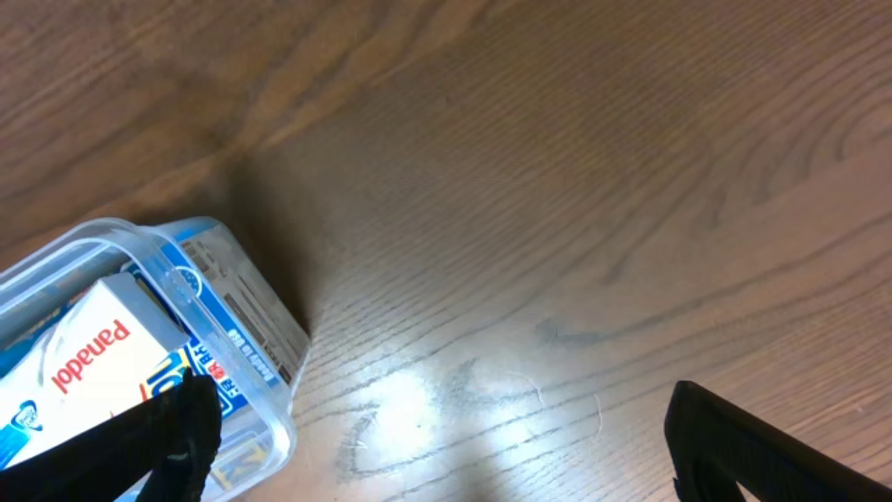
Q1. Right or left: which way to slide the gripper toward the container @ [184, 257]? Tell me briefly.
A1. Looks like left.

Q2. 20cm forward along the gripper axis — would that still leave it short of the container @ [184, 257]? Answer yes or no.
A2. no

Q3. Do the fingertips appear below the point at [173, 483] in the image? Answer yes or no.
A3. No.

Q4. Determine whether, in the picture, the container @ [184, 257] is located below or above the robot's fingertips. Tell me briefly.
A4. The container @ [184, 257] appears above the robot's fingertips in the picture.

